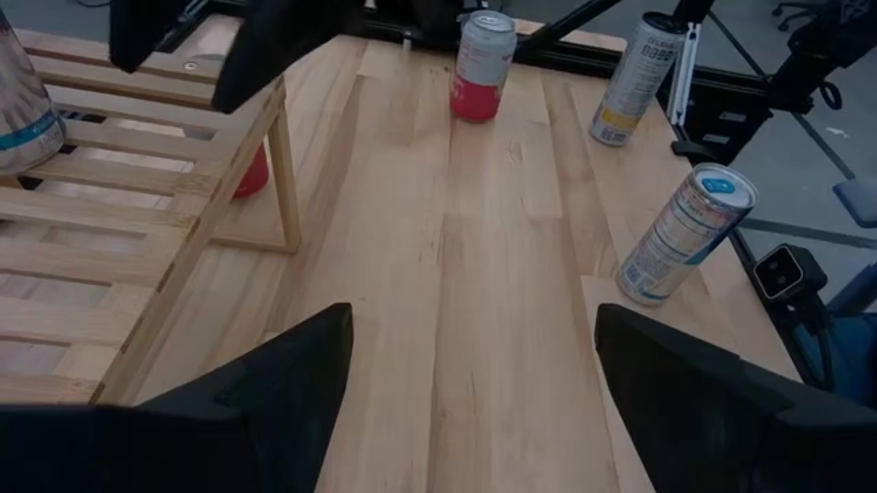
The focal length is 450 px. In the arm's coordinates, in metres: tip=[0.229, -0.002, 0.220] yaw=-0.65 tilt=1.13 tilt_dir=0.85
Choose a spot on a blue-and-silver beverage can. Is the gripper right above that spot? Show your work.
Blue-and-silver beverage can: at (32, 125)
Going straight down, the gripper lands: below the picture
Offset right in the picture ~ -0.199 m
Offset up in the picture ~ 0.123 m
Picture right, in the arm's axes = (cos(yaw), sin(yaw)) = (cos(-0.65), sin(-0.65)) = (0.796, -0.605)
Picture up, in the arm's axes = (-sin(yaw), cos(yaw)) = (0.605, 0.796)
Move = offset right * picture right + offset up * picture up = -0.199 * (0.796, -0.605) + 0.123 * (0.605, 0.796) = (-0.084, 0.218) m
Target = tip + move = (0.229, -0.002) + (-0.084, 0.218) = (0.145, 0.216) m
Distance to move = sqrt((-0.084)**2 + 0.218**2) = 0.234 m
Lined up (within 0.02 m)? 0.234 >= 0.02, so no
